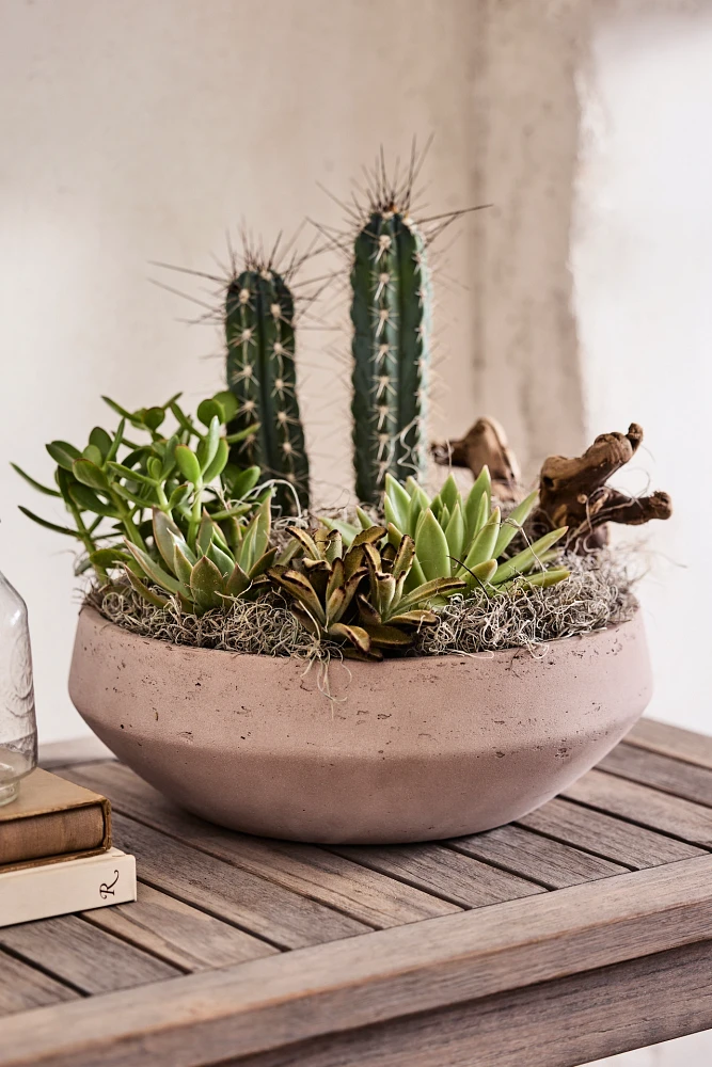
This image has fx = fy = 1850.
Prompt: Quick question, how long is the planter rim?
1) 33 centimeters
2) 15 centimeters
3) 3 centimeters
4) 7 centimeters
Response: 1

Prompt: Quick question, how long is the beveled cement bowl planter?
1) 32 centimeters
2) 9 centimeters
3) 5 centimeters
4) 17 centimeters
Response: 1

Prompt: Quick question, how long is the columnar cactus ribs at (390,350)?
1) 35 centimeters
2) 22 centimeters
3) 9 centimeters
4) 14 centimeters
Response: 2

Prompt: How far should the jaws open to grab the columnar cactus ribs at (390,350)?
1) 6 centimeters
2) 3 centimeters
Response: 1

